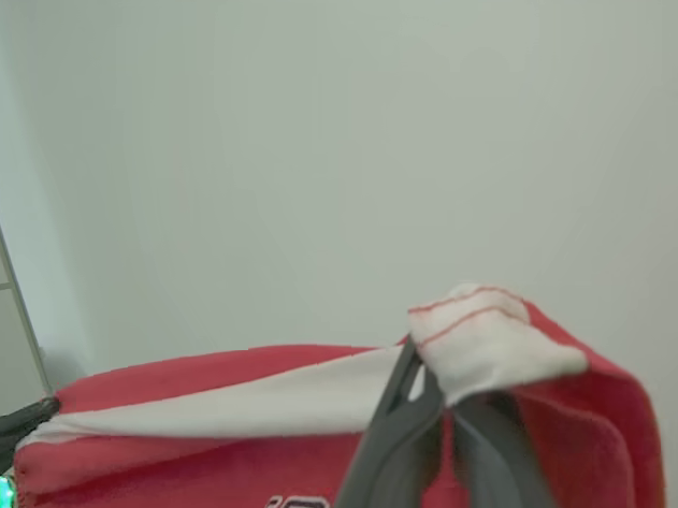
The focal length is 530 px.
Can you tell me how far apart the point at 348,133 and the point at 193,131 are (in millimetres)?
301

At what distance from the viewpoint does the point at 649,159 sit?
1.869 ft

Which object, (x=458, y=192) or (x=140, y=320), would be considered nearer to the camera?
(x=458, y=192)

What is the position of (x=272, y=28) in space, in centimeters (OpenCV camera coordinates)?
(-9.8, -33.8, 82.7)

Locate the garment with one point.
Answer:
(197, 493)

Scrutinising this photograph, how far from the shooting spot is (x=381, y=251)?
0.794 meters

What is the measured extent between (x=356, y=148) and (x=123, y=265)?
51.4cm

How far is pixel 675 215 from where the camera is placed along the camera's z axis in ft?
1.845

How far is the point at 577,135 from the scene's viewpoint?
0.613 m

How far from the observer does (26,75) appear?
3.332ft

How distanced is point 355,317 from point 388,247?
12.9 centimetres

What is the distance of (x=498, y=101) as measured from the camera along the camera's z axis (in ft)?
2.167

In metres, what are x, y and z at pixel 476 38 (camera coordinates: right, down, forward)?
(0.174, -0.279, 0.660)

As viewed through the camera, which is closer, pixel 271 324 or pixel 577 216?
pixel 577 216

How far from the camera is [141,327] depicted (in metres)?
1.018

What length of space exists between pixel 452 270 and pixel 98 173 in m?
0.707

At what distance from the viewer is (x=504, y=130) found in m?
0.663

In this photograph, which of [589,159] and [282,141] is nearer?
[589,159]
